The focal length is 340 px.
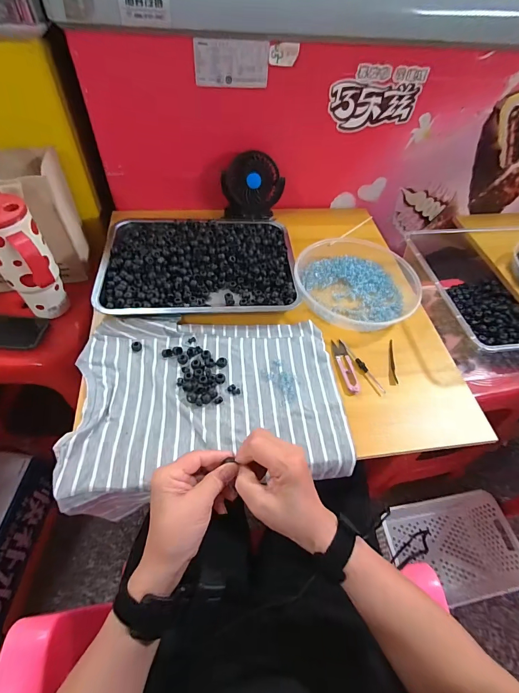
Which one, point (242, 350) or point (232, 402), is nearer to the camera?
point (232, 402)

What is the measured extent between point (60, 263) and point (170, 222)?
0.231m

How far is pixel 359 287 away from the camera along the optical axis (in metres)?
0.654

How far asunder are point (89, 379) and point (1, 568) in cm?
50.8

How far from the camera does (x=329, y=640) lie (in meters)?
0.388

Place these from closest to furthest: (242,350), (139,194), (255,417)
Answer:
1. (255,417)
2. (242,350)
3. (139,194)

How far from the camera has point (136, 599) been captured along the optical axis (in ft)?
0.995

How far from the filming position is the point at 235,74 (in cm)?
59.7

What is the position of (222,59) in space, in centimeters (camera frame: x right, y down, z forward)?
(-6.2, -48.1, 57.7)

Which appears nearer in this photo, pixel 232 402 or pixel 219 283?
pixel 232 402

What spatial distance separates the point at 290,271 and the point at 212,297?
151mm

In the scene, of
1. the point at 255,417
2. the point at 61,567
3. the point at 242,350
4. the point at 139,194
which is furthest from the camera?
the point at 61,567

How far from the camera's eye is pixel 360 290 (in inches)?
25.68

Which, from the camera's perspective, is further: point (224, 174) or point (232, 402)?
point (224, 174)

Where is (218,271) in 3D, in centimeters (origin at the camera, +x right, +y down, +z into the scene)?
(-7.5, -13.8, 63.4)

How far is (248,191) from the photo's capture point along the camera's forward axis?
2.290 ft

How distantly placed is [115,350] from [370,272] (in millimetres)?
488

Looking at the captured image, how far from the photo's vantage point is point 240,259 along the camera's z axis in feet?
2.101

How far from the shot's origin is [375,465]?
0.859 meters

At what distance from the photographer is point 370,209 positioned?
85.2cm

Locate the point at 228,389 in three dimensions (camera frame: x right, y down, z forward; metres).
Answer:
(-0.047, 0.064, 0.510)

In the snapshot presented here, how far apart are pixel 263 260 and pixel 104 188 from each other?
0.419 metres

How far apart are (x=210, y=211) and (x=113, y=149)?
8.40 inches
